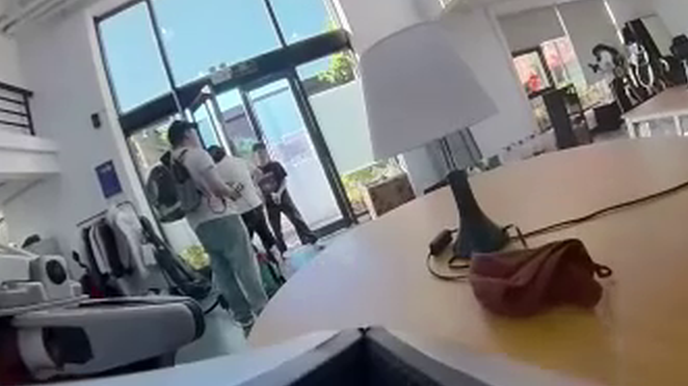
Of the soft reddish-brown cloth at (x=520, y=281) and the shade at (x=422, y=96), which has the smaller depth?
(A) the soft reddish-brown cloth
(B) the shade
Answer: (A)
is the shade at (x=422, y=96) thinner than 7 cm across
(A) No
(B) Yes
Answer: (A)
